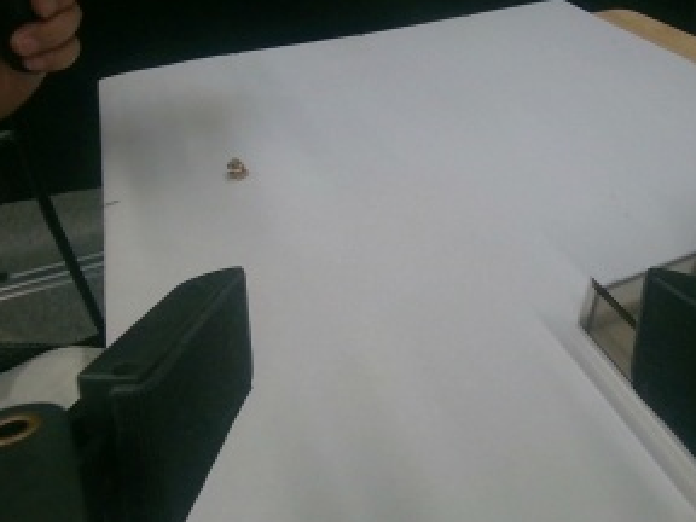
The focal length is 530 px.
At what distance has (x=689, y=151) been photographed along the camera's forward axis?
0.350m

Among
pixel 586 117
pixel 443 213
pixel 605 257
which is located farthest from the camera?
pixel 586 117

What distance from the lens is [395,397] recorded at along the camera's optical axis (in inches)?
8.86

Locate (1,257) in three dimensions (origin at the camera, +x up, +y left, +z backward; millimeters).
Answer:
(10, 923, -1467)

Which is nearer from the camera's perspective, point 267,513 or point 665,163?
point 267,513

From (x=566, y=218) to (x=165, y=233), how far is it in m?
0.240

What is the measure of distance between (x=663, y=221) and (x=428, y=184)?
0.143 metres

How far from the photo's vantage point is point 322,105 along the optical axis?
43.6 cm

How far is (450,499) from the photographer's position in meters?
0.191

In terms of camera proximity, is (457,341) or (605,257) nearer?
(457,341)

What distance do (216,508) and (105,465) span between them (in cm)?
15.0

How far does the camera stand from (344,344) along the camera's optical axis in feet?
0.816

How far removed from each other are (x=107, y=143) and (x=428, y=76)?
27.1 centimetres

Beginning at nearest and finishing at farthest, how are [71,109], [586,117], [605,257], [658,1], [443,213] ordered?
[605,257]
[443,213]
[586,117]
[658,1]
[71,109]

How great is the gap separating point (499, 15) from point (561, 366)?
47.7 cm

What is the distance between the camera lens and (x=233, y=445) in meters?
0.215

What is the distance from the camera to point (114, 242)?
0.319 metres

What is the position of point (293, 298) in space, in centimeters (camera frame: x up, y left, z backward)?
(-1.9, 2.7, -27.4)

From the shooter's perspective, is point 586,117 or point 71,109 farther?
point 71,109

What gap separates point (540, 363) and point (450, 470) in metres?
0.067

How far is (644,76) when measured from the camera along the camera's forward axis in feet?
1.451

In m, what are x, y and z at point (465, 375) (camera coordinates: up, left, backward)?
(-0.051, -0.052, -0.230)

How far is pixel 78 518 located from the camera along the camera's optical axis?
0.049 meters
